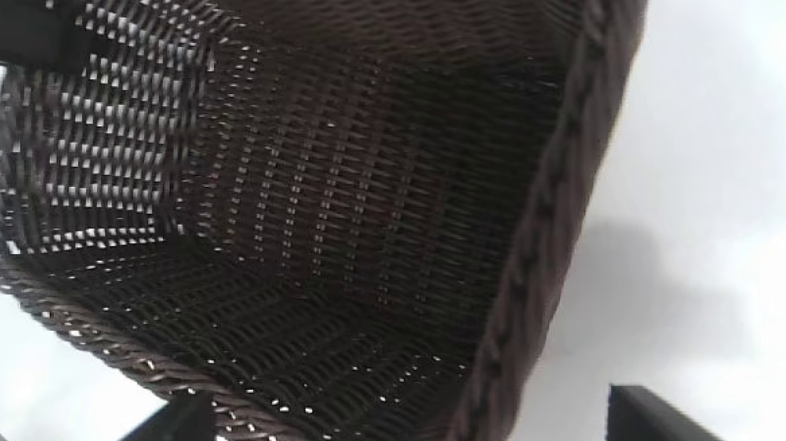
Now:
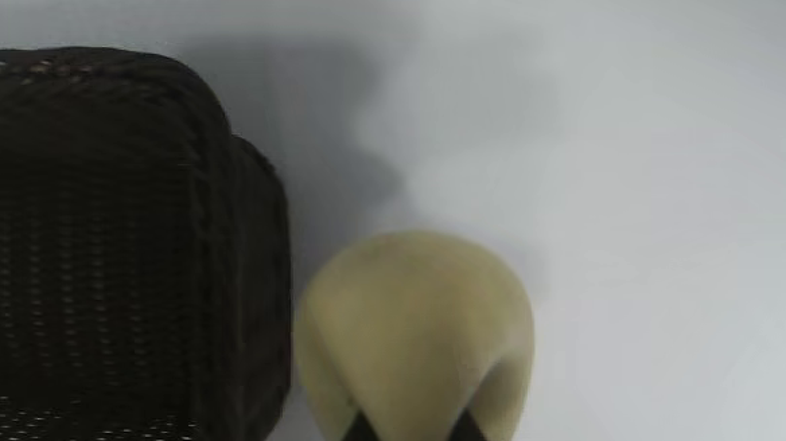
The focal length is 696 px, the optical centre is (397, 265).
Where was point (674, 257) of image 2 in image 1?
out of view
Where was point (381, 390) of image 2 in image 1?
moved
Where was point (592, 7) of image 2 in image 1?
out of view
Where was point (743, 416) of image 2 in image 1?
out of view
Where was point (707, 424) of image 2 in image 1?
out of view
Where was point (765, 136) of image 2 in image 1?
out of view
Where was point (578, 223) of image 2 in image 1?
out of view
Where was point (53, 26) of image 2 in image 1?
out of view
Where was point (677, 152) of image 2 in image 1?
out of view
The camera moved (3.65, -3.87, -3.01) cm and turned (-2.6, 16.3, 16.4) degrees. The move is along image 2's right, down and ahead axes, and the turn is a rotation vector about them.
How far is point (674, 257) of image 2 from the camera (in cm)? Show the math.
In image 1: out of view, so can't triangulate
Depth ≈ 27.2 cm
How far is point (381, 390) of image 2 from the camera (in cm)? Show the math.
In image 1: it moved, so can't triangulate
Depth ≈ 11.6 cm
